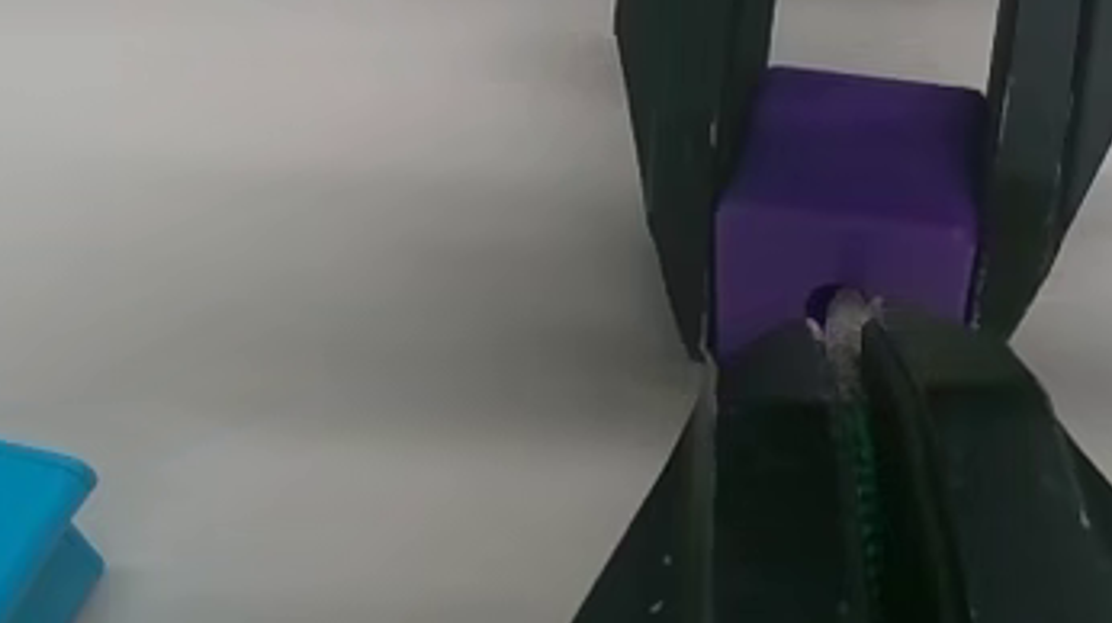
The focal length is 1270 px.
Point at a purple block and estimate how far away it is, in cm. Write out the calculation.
Pixel: (850, 194)
Endpoints: (718, 208), (975, 220)
Span in pixels = √((975 - 718)² + (220 - 208)²) = 257 px
Real span ≈ 2.6 cm
Depth = focal length · real span / span in pixels = 1270 · 2.6 / 257 = 12.8 cm
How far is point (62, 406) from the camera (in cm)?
14.8
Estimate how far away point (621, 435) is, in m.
0.145
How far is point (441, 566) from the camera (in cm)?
13.2
